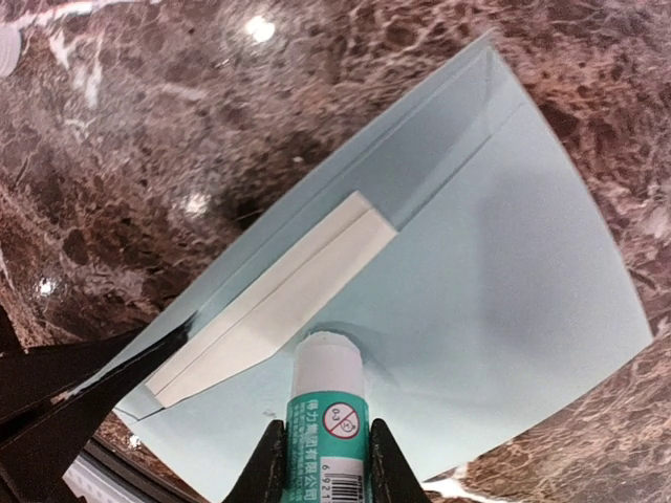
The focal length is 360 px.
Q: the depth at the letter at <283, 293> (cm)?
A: That's 11.0 centimetres.
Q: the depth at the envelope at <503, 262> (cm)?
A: It's about 9.3 centimetres away.
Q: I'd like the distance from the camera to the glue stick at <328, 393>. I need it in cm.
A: The camera is 8.8 centimetres from the glue stick at <328, 393>.
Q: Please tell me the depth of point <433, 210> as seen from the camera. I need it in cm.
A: I'd estimate 9.3 centimetres.
